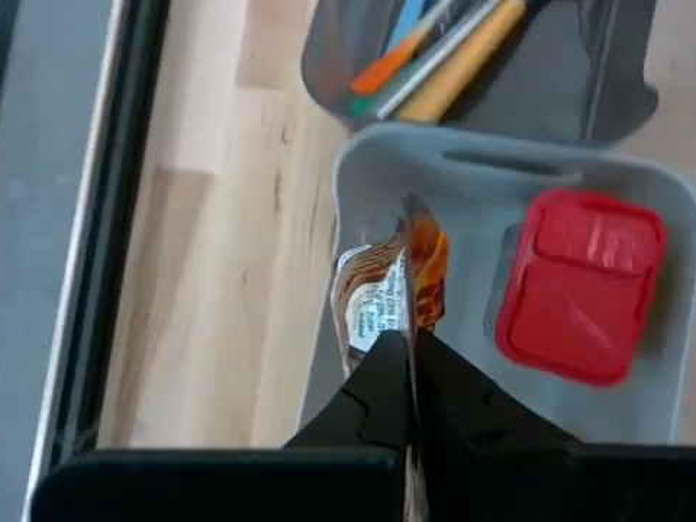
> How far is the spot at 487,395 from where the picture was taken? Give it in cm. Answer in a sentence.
From the lens, the spot at 487,395 is about 7.2 centimetres away.
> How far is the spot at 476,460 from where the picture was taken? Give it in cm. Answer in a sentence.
From the lens, the spot at 476,460 is about 5.7 centimetres away.
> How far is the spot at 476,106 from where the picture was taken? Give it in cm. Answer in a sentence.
From the lens, the spot at 476,106 is about 26.1 centimetres away.
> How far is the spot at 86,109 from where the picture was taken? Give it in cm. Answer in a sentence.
From the lens, the spot at 86,109 is about 31.0 centimetres away.
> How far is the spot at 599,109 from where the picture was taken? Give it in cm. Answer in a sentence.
From the lens, the spot at 599,109 is about 25.0 centimetres away.
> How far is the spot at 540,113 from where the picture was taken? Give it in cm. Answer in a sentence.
From the lens, the spot at 540,113 is about 25.5 centimetres away.
